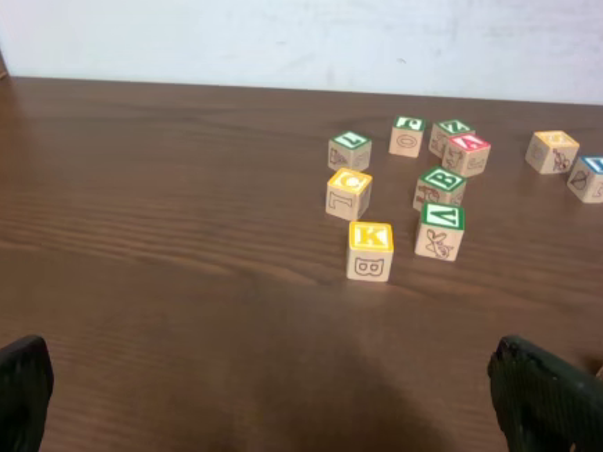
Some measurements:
[INFO] the wooden cube at 440,229 left-right relation to gripper: right
[INFO] the block at 369,253 sideways distance from gripper: right by 0.071 m
